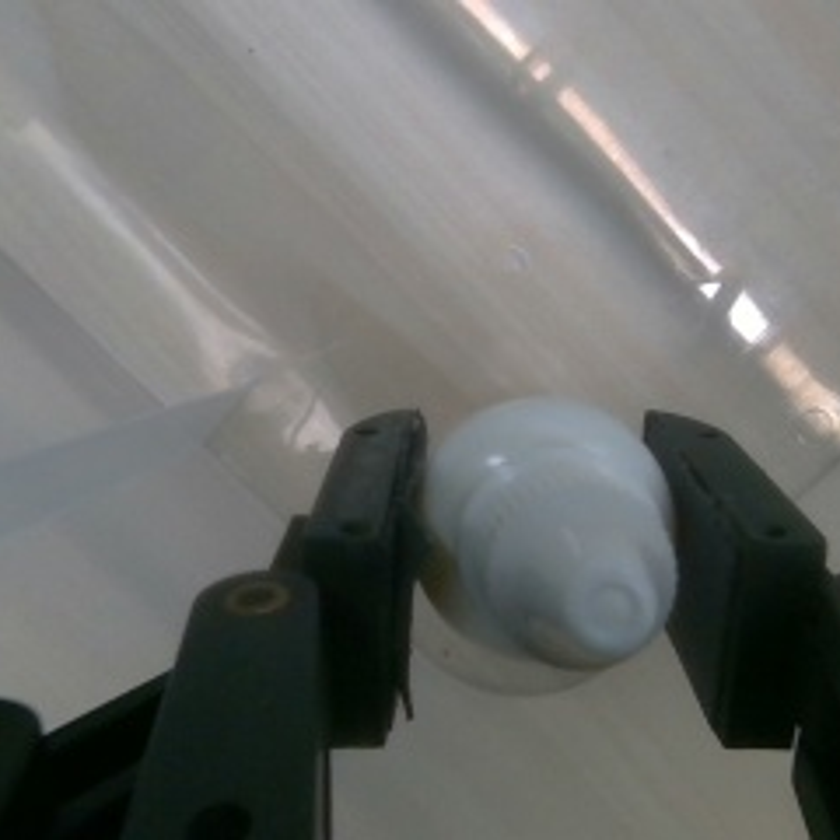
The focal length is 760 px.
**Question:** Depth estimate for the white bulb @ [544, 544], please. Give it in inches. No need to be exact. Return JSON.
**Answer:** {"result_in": 3}

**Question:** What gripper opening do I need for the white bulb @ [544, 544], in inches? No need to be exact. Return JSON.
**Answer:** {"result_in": 1}

